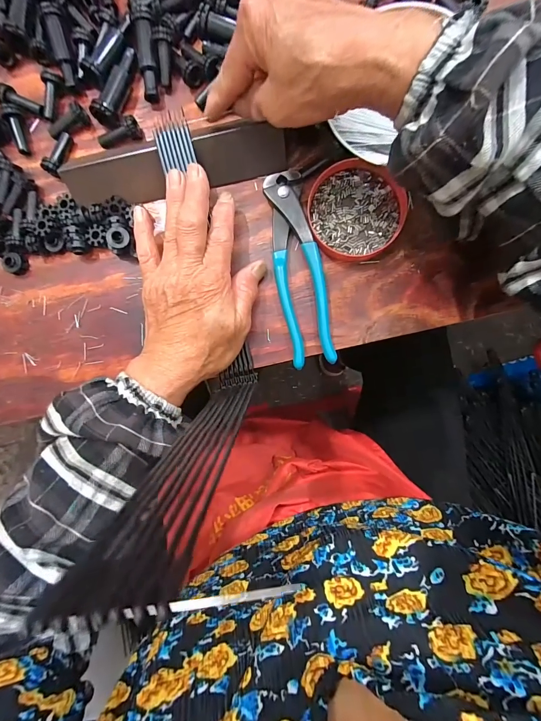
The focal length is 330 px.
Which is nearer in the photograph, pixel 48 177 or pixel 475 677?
pixel 475 677

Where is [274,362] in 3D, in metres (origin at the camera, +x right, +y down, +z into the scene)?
(0.004, 0.002, 0.290)

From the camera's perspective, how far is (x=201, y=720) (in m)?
0.142

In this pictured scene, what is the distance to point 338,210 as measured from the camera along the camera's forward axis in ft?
0.919

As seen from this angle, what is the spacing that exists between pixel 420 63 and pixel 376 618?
0.280 meters

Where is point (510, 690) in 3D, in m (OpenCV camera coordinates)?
(0.093, 0.128, 0.126)

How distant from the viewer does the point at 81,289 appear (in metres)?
0.302

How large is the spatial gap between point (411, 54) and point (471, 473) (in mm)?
1010

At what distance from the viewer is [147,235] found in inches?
10.62

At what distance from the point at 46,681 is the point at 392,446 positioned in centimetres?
44.2

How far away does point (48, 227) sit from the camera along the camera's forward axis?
28.3 cm

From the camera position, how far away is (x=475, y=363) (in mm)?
955

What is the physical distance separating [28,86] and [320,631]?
49.1 cm

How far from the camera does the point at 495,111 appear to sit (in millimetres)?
157

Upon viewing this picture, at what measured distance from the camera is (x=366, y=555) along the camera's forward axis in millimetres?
188

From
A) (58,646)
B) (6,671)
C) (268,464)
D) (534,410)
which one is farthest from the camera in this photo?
(534,410)

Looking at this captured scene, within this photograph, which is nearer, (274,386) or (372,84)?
(372,84)

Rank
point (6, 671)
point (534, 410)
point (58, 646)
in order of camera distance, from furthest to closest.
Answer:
1. point (534, 410)
2. point (58, 646)
3. point (6, 671)

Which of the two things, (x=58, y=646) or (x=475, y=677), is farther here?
(x=58, y=646)

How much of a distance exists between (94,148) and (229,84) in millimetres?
160

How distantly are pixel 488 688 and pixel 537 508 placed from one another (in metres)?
0.962

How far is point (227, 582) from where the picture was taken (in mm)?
214

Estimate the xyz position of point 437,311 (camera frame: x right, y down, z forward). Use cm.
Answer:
(14.2, -4.2, 27.8)
